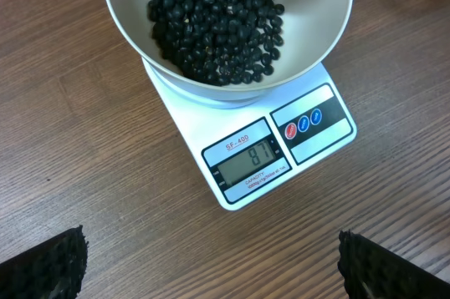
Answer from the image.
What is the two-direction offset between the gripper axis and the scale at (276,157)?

Right by 5.3 cm / down by 4.4 cm.

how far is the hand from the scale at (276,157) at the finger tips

Approximately 16.6 cm.

